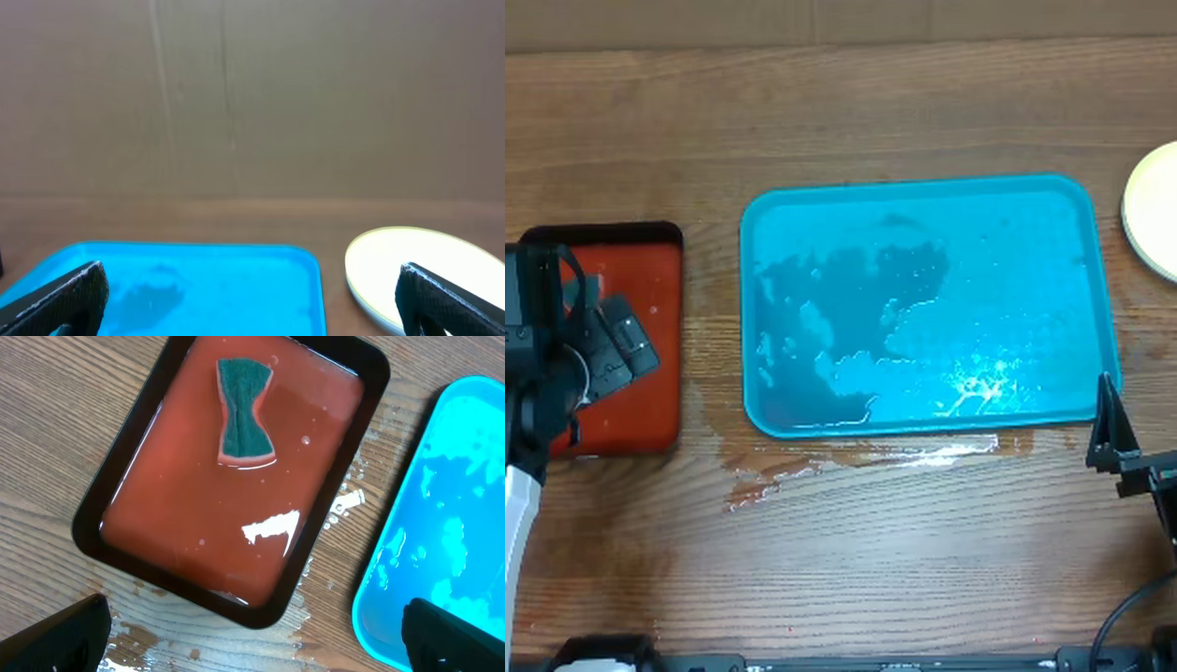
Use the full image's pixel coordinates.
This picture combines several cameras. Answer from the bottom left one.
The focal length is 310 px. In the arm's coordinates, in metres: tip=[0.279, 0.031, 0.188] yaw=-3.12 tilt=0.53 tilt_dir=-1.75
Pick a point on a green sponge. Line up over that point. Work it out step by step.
Green sponge: pixel (242, 414)
Where the gripper would land: (232, 553)
Offset right in the image ≈ 0.006 m
Offset up in the image ≈ 0.124 m
Image right, in the arm's axes = (cos(yaw), sin(yaw)) = (cos(-3.12), sin(-3.12)) = (-1.000, -0.022)
Image up, in the arm's axes = (-sin(yaw), cos(yaw)) = (0.022, -1.000)
Move = offset right × image right + offset up × image up = 0.006 × (-1.000, -0.022) + 0.124 × (0.022, -1.000) = (-0.003, -0.124) m
Target = tip + move = (0.279, 0.031) + (-0.003, -0.124) = (0.276, -0.093) m
Distance to move = √((-0.003)² + (-0.124)²) = 0.124 m
Lined up before moving (within 0.02 m)? 0.124 ≥ 0.02, so no
